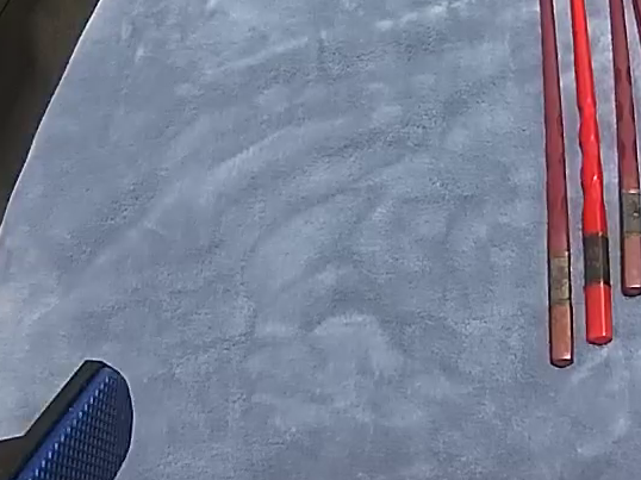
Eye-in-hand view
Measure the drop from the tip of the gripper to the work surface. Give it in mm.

To bring its tips level with the work surface, the hand must descend 111 millimetres.

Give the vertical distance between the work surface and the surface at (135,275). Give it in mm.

Measured up from the work surface, the surface at (135,275) is at 0 millimetres.

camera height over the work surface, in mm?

The lens's height over the work surface is 238 millimetres.

